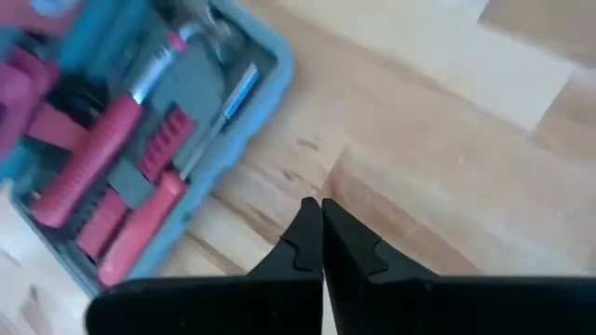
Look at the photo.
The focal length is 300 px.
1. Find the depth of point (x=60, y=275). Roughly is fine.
23cm
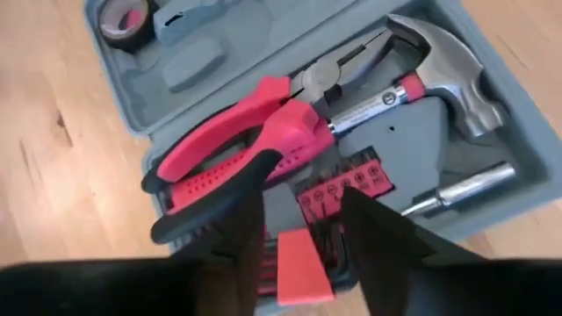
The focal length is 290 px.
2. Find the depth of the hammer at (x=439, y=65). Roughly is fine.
14cm
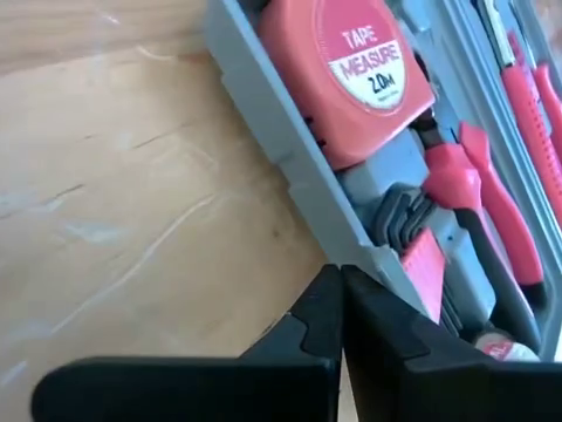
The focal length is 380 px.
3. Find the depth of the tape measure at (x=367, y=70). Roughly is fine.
12cm
